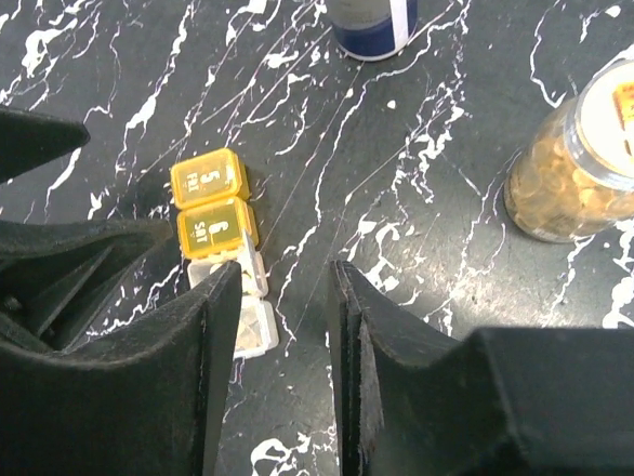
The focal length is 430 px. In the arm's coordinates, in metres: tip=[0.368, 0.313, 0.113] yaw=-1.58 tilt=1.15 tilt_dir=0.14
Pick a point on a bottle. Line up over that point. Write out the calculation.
Bottle: pixel (581, 179)
Spot straight below the gripper: (338, 289)
Error right in the image ≈ 0.101 m
Error up in the image ≈ 0.028 m
Image right, in the arm's axes = (cos(yaw), sin(yaw)) = (cos(-1.58), sin(-1.58)) = (-0.009, -1.000)
Image up, in the arm's axes = (-sin(yaw), cos(yaw)) = (1.000, -0.009)
Move = error right · image right + error up · image up = 0.101 · (-0.009, -1.000) + 0.028 · (1.000, -0.009) = (0.027, -0.101) m
New position = tip + move = (0.368, 0.313) + (0.027, -0.101) = (0.395, 0.212) m
Distance to move = √(0.027² + (-0.101)²) = 0.105 m
Lined up to begin with (within 0.02 m)? 0.105 ≥ 0.02, so no
